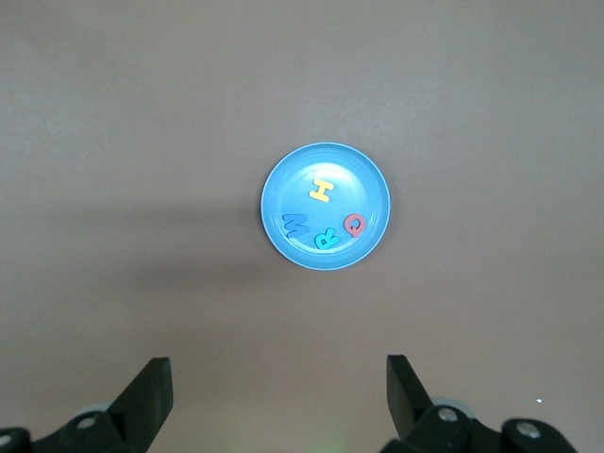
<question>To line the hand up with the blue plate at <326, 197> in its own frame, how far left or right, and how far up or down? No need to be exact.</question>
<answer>Right: 49 mm and up: 59 mm</answer>
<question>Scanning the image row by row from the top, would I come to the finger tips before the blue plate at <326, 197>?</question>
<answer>No</answer>
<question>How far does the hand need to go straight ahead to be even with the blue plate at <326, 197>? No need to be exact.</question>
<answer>Approx. 419 mm</answer>
